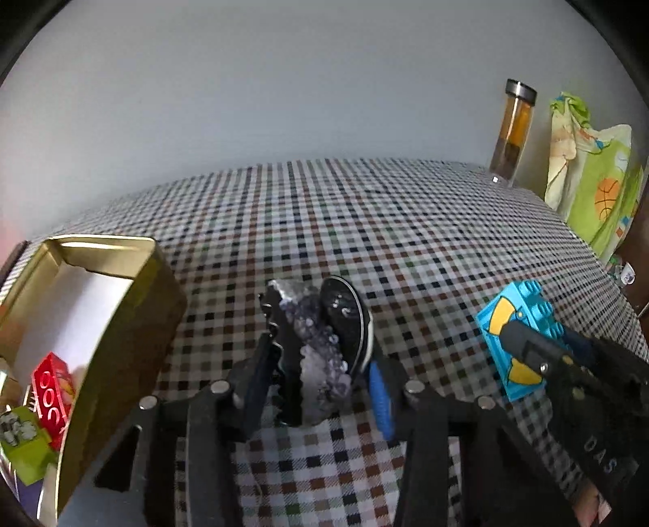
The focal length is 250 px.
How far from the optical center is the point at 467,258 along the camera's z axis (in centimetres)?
19.5

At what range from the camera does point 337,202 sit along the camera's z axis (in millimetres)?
249

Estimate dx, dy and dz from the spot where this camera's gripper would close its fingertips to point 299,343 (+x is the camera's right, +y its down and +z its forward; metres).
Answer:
(-0.007, -0.007, -0.030)

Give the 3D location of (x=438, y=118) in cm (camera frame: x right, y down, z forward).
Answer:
(20.4, -26.6, 32.0)

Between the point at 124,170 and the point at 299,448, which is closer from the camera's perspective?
the point at 299,448

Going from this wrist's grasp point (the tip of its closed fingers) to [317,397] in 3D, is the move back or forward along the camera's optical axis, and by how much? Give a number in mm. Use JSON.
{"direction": "back", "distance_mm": 44}

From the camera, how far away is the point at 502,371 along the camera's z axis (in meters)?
0.105

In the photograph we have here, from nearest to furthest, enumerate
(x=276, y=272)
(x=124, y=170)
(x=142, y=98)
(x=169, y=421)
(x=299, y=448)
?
(x=169, y=421) < (x=299, y=448) < (x=276, y=272) < (x=142, y=98) < (x=124, y=170)

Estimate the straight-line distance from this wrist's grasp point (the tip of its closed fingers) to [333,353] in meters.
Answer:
0.035

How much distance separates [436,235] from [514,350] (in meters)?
0.145

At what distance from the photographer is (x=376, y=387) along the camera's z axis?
8.5cm

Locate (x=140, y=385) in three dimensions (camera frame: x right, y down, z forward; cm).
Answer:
(-9.7, 6.0, 10.1)

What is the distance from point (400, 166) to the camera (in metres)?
0.339

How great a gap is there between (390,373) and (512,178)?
49.1 cm

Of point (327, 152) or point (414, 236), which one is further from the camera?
point (327, 152)

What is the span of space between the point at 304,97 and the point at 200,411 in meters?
0.352

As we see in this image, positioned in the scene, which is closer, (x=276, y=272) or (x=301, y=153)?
(x=276, y=272)

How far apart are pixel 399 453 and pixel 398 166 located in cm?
36.1

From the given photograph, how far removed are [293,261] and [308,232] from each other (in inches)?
1.52

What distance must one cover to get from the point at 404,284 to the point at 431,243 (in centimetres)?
6.3

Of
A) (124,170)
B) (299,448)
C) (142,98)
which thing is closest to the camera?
(299,448)

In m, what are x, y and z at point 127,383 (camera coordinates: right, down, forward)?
(-0.098, 0.055, 0.090)

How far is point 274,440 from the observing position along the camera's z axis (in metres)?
0.102

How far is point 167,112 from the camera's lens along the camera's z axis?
23.4cm

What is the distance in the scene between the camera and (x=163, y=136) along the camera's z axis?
0.841 feet

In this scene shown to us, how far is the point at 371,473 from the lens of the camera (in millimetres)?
90

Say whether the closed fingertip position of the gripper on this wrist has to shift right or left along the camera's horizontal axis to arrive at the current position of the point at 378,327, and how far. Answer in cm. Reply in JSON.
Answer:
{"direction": "right", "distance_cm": 3.8}
